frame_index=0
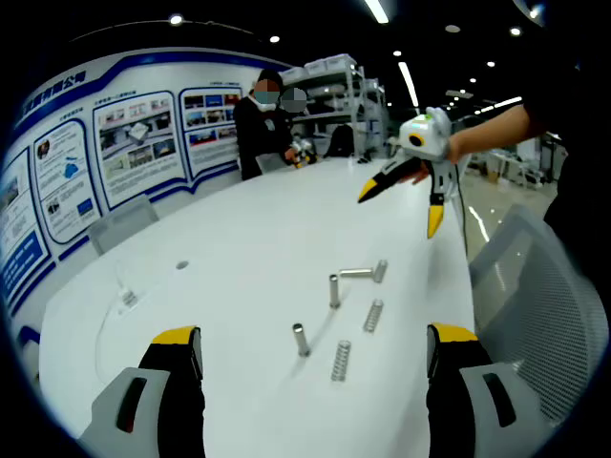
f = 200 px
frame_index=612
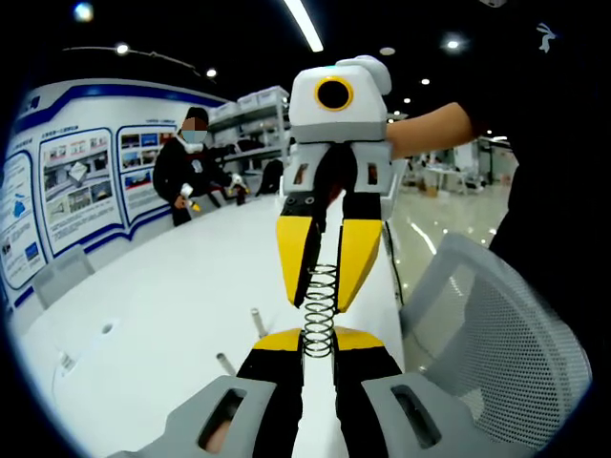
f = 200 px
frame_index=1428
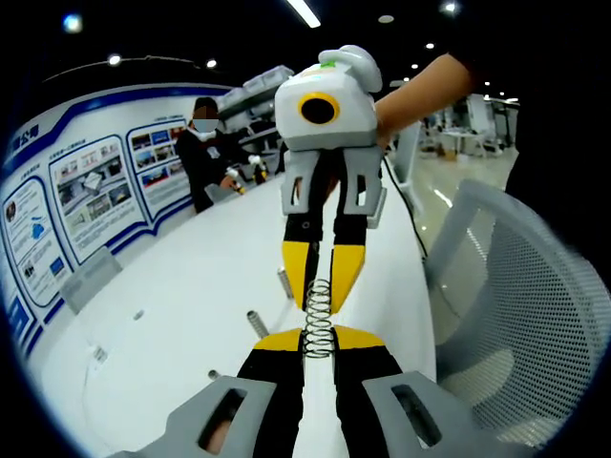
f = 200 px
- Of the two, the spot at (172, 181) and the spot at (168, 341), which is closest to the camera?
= spot at (168, 341)
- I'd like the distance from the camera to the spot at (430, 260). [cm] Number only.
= 30.3
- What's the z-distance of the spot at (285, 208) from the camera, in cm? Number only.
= 15.3
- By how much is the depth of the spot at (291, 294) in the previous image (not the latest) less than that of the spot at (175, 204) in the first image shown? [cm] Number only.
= 174.1
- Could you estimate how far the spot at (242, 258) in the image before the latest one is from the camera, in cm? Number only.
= 59.1
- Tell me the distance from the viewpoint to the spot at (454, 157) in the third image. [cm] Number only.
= 384.3
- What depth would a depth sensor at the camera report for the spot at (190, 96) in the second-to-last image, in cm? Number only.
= 207.0
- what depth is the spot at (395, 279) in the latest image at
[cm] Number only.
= 30.3
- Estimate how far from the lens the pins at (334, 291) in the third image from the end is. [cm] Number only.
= 27.4
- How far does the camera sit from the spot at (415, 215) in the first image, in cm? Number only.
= 54.3
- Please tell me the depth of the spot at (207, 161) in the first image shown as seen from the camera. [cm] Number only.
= 207.2
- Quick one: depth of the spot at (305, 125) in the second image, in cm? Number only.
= 14.3
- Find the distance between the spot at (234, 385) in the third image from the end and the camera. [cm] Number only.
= 18.3
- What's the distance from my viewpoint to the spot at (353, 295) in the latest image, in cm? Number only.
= 29.9
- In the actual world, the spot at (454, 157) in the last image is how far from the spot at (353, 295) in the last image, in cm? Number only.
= 536.6
